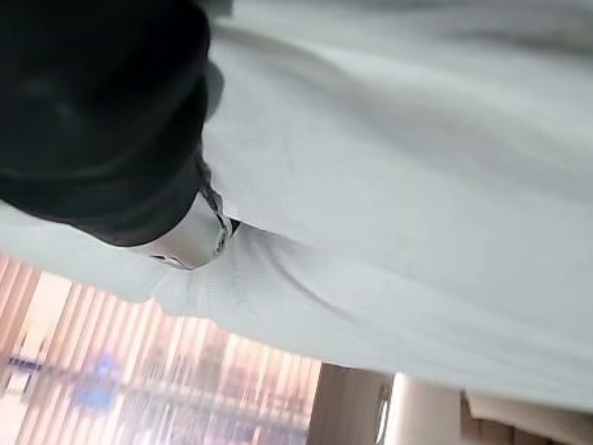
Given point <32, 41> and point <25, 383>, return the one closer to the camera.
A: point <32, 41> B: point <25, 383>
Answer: A
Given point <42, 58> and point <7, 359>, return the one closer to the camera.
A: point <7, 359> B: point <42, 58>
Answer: B
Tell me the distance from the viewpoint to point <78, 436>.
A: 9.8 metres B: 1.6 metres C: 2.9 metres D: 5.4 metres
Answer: B
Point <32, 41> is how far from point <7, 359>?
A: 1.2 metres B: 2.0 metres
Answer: B
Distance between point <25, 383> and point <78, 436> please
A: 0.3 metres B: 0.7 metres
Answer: A
